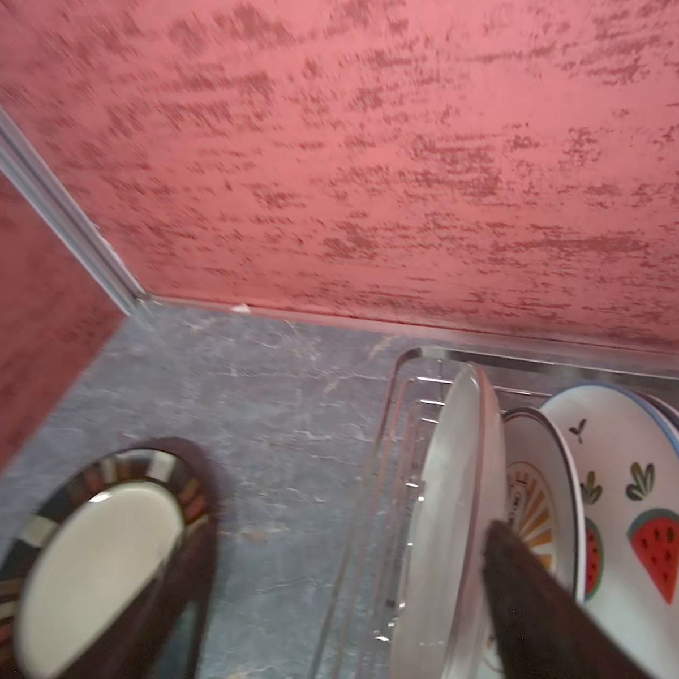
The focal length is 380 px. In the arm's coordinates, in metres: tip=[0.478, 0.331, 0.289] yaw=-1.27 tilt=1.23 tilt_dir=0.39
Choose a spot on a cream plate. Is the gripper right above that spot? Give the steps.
Cream plate: pixel (545, 515)
Where the gripper would land: (423, 655)
Error right in the image ≈ 0.084 m
Error up in the image ≈ 0.046 m
Image right, in the arm's axes = (cos(yaw), sin(yaw)) = (cos(-1.27), sin(-1.27)) = (0.296, -0.955)
Image up, in the arm's axes = (-sin(yaw), cos(yaw)) = (0.955, 0.296)
Move = error right × image right + error up × image up = 0.084 × (0.296, -0.955) + 0.046 × (0.955, 0.296) = (0.069, -0.067) m
Goal = tip + move = (0.478, 0.331) + (0.069, -0.067) = (0.547, 0.264) m
Length of the move = √(0.069² + (-0.067)²) = 0.096 m
Lined up (within 0.02 m)? 0.096 ≥ 0.02, so no
